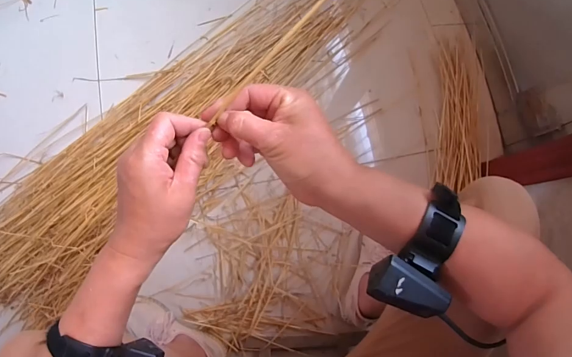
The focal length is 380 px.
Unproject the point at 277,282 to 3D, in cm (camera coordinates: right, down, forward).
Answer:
(-1.1, 19.8, 70.0)

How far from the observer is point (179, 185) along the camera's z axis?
281mm

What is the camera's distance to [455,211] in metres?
0.28

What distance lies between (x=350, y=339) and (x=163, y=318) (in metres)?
0.36

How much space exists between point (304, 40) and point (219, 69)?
190 millimetres

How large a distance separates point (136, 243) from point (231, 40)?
595 millimetres

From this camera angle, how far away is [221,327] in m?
0.69

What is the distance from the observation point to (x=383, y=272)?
27.9 centimetres

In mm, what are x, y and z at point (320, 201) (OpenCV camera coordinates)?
(27, 18, 293)

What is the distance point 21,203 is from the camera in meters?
0.66

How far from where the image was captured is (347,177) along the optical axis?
281 mm

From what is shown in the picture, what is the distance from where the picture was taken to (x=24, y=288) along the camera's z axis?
2.033 ft

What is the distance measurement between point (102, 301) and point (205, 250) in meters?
0.45

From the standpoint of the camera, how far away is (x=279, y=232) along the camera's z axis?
0.72m

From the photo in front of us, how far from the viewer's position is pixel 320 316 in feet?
2.38

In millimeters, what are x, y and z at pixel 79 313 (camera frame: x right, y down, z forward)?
(-158, 111, 252)
